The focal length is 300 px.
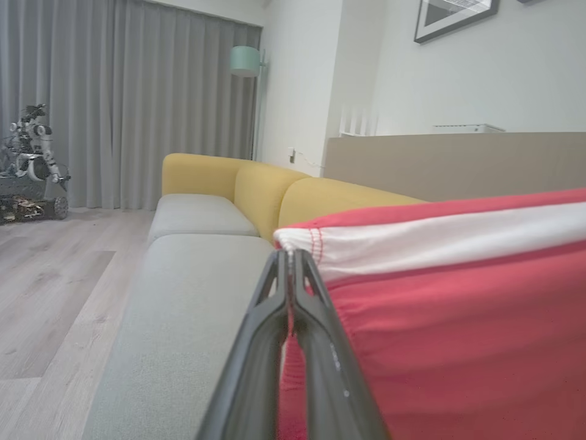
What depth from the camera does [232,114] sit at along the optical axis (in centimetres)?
334.4

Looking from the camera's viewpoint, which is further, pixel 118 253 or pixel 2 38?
pixel 2 38

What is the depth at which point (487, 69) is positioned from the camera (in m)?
1.093

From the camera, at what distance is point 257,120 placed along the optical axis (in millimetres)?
3258

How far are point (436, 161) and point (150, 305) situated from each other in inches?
37.73

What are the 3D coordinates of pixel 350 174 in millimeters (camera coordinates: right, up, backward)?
(283, 225, -1496)

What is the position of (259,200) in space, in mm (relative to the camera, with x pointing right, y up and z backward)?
(-196, 117, -1769)

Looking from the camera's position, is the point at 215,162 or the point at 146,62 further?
the point at 146,62

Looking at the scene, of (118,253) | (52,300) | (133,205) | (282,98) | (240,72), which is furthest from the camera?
(133,205)

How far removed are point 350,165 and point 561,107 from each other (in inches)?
32.00

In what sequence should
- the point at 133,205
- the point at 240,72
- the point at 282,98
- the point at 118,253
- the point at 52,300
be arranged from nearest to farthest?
the point at 52,300, the point at 118,253, the point at 282,98, the point at 240,72, the point at 133,205

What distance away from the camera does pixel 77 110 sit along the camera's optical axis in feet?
9.333

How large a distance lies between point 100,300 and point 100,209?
80.18 inches

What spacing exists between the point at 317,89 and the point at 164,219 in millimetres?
1182

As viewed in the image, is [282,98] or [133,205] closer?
[282,98]

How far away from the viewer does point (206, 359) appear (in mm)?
549

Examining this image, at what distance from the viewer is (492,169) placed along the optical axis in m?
0.803

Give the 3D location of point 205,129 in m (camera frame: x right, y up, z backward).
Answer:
(-0.956, 0.991, -3.281)

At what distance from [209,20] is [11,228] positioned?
2639 millimetres

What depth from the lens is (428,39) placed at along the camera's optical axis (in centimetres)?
136.2

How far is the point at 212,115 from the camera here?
3.274m

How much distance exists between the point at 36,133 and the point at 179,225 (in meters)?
2.025

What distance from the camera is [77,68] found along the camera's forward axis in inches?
109.26
